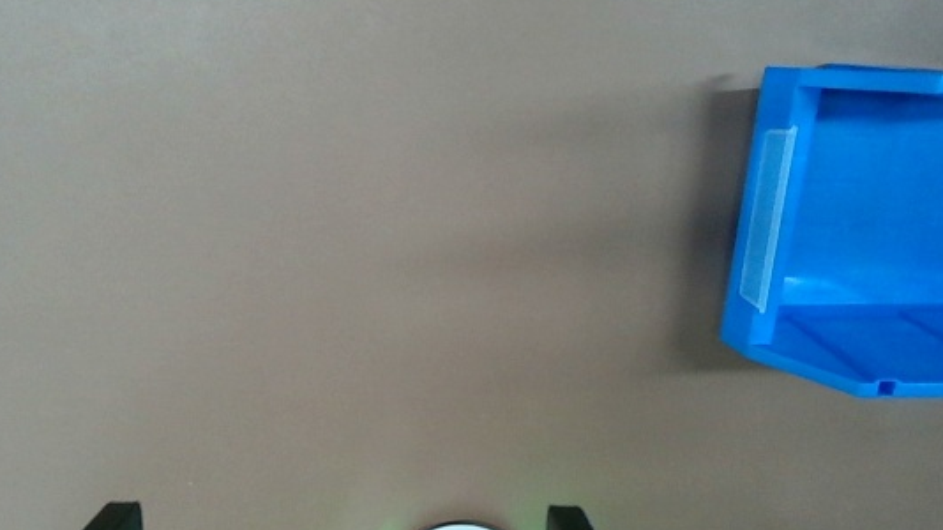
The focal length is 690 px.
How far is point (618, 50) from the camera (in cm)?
57.8
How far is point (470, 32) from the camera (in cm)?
57.7
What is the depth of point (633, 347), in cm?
67.1
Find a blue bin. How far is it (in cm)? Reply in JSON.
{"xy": [836, 302], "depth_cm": 65.1}
